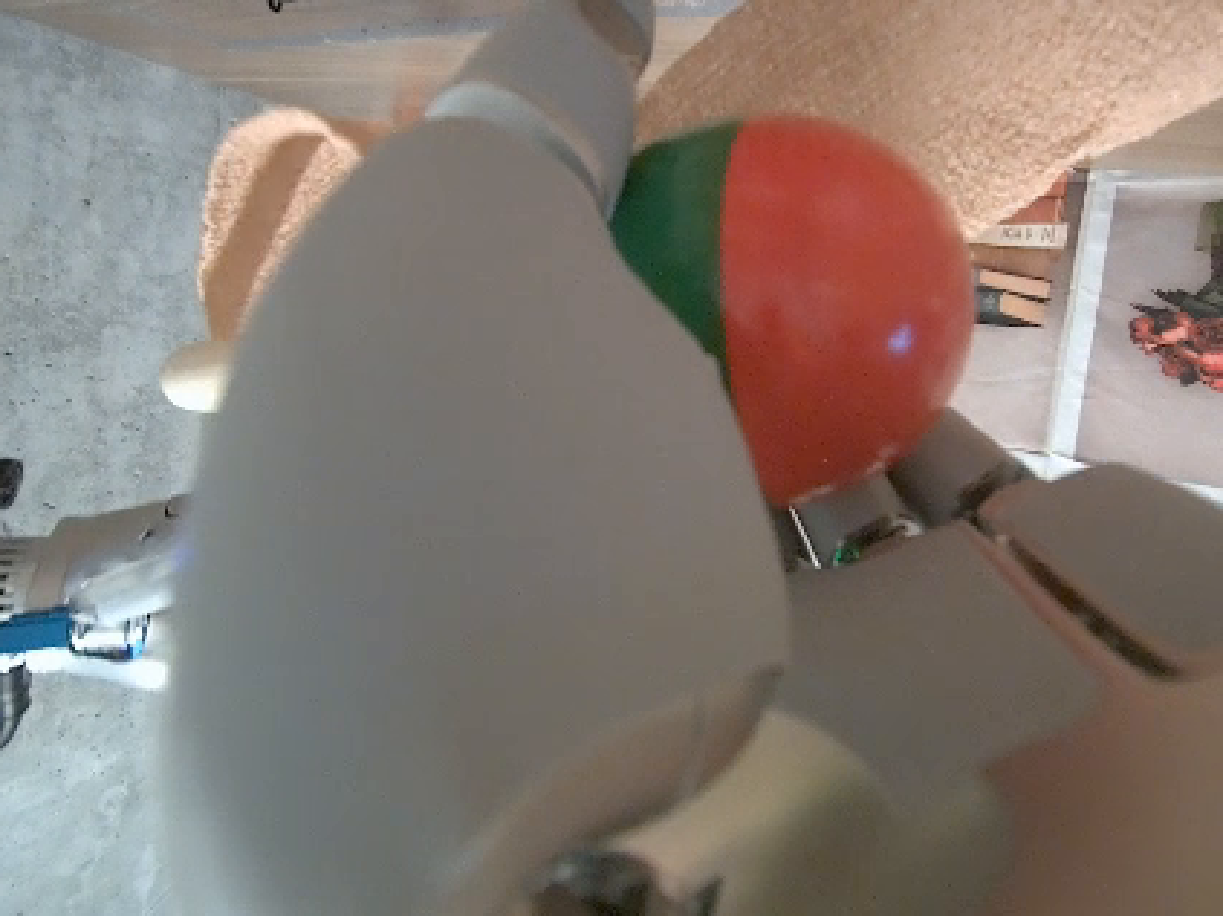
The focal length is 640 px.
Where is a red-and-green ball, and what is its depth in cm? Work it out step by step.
Pixel: (784, 229)
Edges: (721, 124), (912, 444)
Size in pixels = √((912 − 721)² + (444 − 124)²) = 373 px
Real size ≈ 5.3 cm
Depth = focal length × real size / size in pixels = 640 × 5.3 / 373 = 9.1 cm
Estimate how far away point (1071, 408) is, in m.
0.469
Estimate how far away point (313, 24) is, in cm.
45.6
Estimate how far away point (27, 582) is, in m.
0.244
